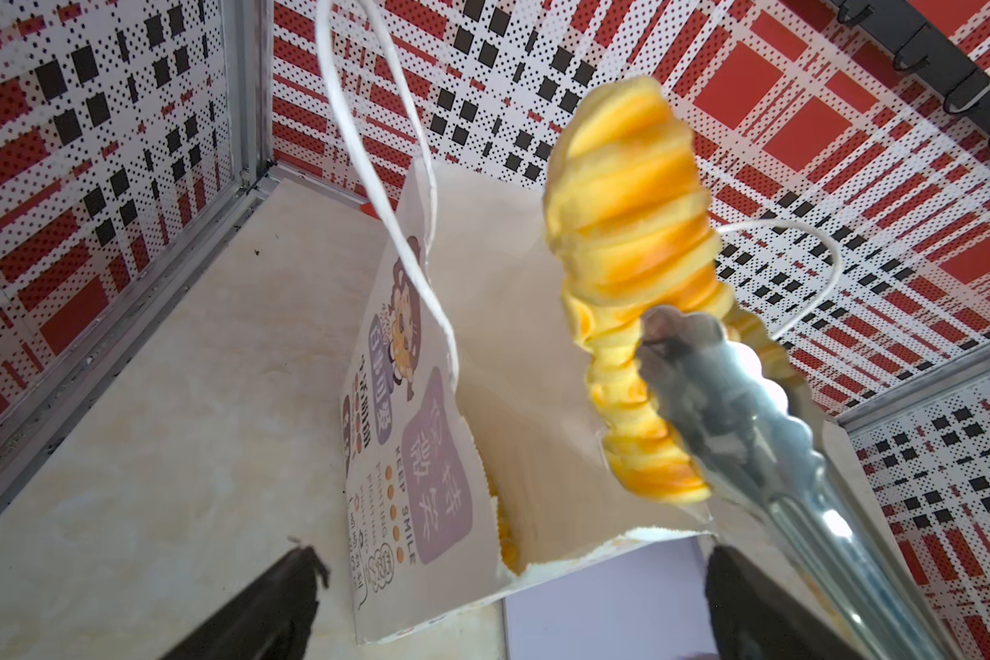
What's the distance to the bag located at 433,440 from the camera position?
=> 7.3 inches.
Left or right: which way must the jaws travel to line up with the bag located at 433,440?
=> Left.
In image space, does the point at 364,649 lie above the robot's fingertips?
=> No.
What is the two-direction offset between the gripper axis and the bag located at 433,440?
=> 1.3 inches to the left, 1.4 inches down.
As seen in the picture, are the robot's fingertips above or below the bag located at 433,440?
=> Below.
